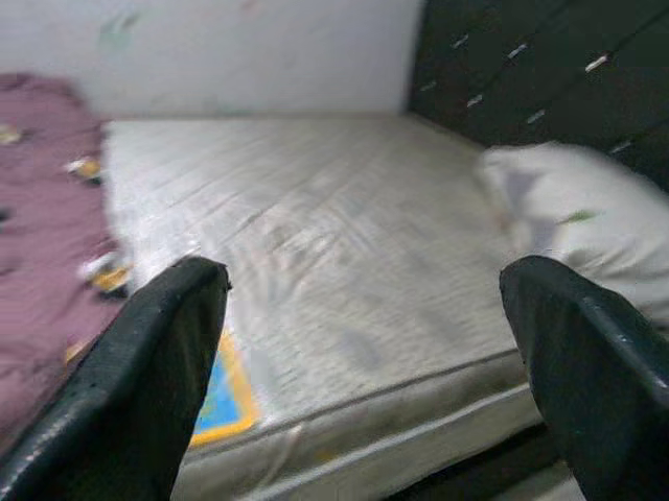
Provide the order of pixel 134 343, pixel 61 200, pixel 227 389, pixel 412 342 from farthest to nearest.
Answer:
pixel 61 200 > pixel 412 342 > pixel 227 389 > pixel 134 343

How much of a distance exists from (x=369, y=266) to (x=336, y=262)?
0.063 meters

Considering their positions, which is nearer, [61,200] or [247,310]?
[247,310]

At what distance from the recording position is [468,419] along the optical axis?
616 mm

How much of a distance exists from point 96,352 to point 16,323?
0.630 m

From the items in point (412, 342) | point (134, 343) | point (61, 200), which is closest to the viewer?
point (134, 343)

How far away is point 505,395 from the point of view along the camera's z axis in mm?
643

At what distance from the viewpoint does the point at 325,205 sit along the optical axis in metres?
1.006

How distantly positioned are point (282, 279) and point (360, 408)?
0.277 meters

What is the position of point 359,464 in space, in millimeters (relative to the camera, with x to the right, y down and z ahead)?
(32, 277, 546)

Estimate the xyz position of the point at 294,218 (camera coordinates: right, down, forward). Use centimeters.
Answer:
(-8.6, -6.4, 93.2)

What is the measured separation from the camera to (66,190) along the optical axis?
89.9 cm

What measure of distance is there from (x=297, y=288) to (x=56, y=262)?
1.257 ft

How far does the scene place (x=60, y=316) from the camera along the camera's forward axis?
576 mm

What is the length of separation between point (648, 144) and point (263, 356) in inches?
43.00

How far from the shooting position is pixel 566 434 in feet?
0.257

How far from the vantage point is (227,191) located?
1.013 metres

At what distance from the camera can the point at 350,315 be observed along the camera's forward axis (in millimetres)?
671

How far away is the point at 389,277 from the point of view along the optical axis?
77.3 cm

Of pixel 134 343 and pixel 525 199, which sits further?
pixel 525 199

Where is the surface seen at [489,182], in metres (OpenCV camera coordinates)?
(0.418, -0.177, 1.144)

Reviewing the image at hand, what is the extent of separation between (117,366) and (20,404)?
0.489m

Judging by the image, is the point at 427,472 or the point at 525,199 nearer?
the point at 427,472
